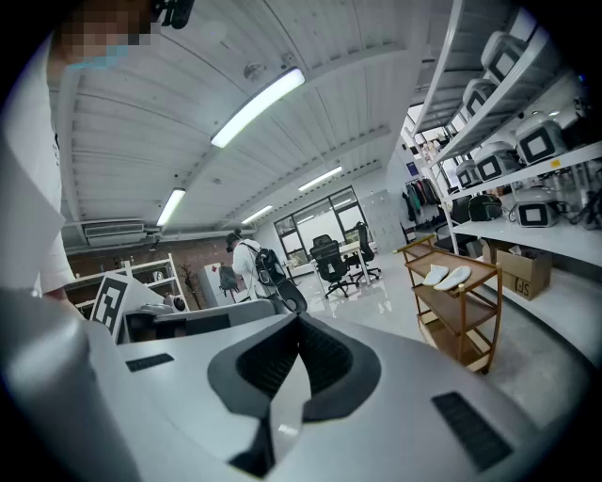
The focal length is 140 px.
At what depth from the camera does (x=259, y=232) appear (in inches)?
198.28

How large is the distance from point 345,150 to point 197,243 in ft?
15.128

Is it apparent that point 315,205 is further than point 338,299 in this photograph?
Yes

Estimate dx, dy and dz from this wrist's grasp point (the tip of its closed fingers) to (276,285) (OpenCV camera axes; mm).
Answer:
(-237, 395, 1372)

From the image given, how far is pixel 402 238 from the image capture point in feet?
12.075

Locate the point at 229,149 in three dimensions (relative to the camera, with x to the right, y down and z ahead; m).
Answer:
(-1.055, -1.451, 1.824)

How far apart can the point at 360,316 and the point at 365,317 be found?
7.3 cm

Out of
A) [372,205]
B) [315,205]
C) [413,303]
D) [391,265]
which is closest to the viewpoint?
[413,303]

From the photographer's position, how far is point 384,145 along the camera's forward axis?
2.940 metres

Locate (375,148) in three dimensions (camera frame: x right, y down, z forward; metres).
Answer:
(2.043, -2.542, 3.101)

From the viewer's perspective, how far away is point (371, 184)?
4.083m

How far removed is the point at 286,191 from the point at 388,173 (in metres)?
3.310

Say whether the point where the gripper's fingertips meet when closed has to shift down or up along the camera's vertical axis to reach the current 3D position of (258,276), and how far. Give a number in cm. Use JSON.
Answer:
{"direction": "down", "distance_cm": 28.9}

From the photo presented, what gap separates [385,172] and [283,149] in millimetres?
3435

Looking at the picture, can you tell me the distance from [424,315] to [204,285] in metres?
4.386

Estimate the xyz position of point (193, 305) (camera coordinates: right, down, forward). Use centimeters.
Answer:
(-272.7, 159.4, 301.8)

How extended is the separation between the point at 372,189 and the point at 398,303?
371.7cm

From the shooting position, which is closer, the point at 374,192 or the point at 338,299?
the point at 338,299

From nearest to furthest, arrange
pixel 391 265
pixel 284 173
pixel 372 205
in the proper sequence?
pixel 391 265
pixel 284 173
pixel 372 205

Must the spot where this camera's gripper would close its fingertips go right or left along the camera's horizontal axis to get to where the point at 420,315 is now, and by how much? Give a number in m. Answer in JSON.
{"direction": "right", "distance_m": 1.031}

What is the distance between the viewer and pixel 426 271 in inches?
27.09

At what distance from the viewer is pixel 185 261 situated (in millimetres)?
3257

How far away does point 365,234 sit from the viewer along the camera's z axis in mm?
2594

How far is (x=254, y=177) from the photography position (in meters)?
2.871

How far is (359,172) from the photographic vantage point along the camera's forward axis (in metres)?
4.118

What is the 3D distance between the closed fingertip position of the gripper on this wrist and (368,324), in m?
1.753

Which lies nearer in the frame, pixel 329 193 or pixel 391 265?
pixel 391 265
